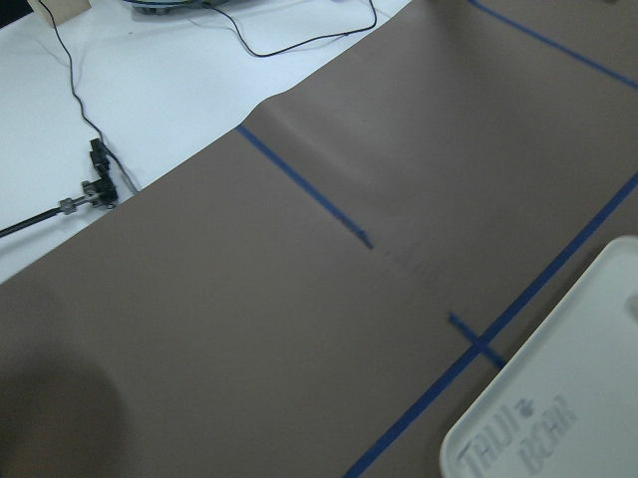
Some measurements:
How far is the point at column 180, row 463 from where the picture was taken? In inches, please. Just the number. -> 16.0
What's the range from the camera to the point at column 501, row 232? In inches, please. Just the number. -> 19.6
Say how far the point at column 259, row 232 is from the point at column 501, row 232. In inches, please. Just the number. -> 10.4
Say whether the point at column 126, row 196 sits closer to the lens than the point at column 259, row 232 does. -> No.
